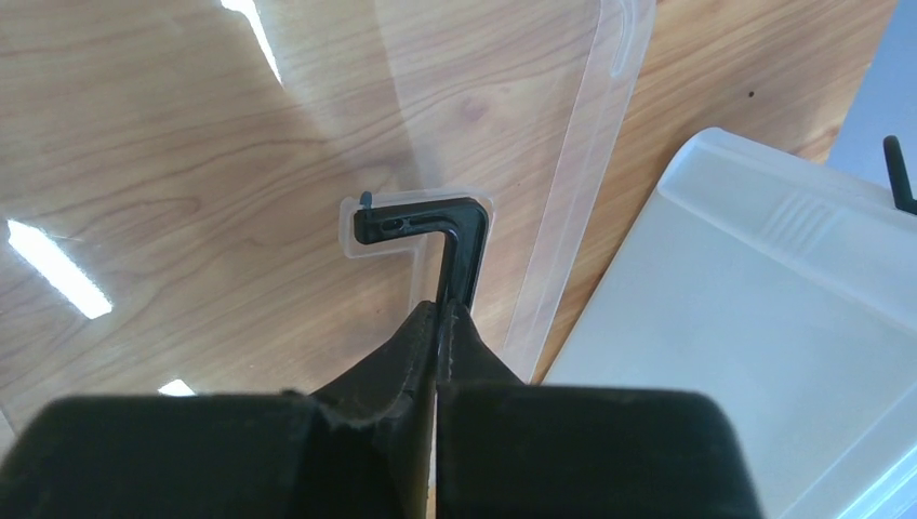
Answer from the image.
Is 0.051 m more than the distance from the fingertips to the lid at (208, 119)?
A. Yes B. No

B. No

